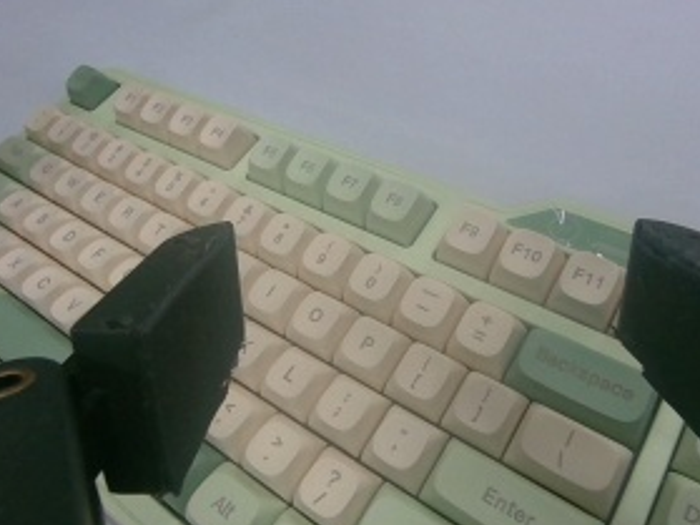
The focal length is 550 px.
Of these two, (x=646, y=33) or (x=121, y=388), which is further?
(x=646, y=33)

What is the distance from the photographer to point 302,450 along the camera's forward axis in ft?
0.48

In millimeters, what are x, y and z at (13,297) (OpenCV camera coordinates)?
(-122, 13, 208)

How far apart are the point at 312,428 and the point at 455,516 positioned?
45mm

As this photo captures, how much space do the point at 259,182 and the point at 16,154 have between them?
0.12 metres

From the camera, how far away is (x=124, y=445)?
7.4 cm

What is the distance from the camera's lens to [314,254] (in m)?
0.18

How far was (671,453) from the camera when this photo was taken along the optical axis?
0.12 m

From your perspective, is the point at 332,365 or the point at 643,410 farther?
the point at 332,365

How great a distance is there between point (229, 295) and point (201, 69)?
262mm

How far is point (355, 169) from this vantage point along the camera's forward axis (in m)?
0.19

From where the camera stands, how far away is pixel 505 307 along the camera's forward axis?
15.5cm

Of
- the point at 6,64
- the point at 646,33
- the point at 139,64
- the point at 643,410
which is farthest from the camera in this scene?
the point at 6,64

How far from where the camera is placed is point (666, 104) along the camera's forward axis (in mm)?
228

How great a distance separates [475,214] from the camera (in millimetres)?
166

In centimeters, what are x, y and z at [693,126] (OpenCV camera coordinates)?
(14.5, -5.7, 21.8)

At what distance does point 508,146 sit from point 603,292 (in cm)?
10.9

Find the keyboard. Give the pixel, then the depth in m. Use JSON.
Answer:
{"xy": [277, 259], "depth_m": 0.182}
